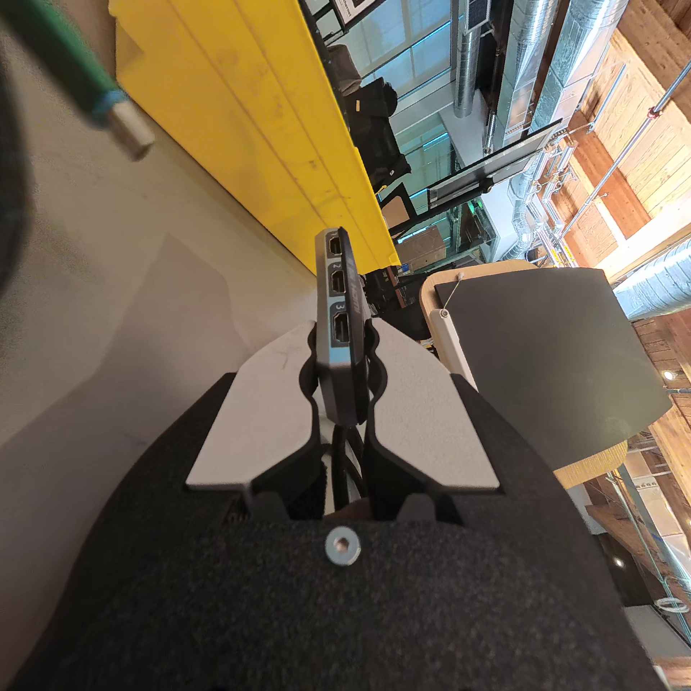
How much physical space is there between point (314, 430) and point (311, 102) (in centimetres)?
19.7

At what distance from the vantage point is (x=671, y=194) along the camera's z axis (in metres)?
2.972

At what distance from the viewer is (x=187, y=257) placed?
16.1cm

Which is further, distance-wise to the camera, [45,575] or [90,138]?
[90,138]

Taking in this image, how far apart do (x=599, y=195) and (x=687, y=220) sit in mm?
1539

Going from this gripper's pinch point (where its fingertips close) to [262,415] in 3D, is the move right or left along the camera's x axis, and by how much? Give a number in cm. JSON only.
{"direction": "left", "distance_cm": 2.2}

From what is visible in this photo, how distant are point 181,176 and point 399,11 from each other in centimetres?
651.1

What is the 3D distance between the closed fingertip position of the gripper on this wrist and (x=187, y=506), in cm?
10.0

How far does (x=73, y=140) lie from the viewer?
12.1cm

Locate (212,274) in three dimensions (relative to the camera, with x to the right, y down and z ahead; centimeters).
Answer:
(-8.0, -4.3, 17.6)

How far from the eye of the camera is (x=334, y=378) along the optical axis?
0.099 meters

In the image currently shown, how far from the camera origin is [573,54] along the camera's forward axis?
2.675 meters

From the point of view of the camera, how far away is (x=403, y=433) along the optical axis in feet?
0.242

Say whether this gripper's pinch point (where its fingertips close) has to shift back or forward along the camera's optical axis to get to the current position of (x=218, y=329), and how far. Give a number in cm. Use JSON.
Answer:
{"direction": "forward", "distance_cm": 2.1}

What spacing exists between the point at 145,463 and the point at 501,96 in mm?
5675

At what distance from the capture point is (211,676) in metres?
0.037

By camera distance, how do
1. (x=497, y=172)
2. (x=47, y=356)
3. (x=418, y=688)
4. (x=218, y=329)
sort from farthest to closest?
1. (x=497, y=172)
2. (x=218, y=329)
3. (x=47, y=356)
4. (x=418, y=688)

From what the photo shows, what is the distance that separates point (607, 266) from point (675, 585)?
196.31 inches

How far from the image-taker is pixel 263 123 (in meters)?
0.183

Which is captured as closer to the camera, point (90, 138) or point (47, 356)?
point (47, 356)

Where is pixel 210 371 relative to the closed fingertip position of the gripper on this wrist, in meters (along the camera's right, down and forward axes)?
(-0.068, 0.023, 0.003)

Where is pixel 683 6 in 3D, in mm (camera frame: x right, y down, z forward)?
(2684, -2690, 2299)

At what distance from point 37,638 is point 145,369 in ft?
0.249

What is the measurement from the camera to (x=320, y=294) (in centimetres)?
11.8

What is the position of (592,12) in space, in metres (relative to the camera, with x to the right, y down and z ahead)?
(2.000, -2.689, 2.343)

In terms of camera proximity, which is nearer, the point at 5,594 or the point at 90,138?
the point at 5,594

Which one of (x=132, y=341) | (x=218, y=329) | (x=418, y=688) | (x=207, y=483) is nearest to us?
(x=418, y=688)
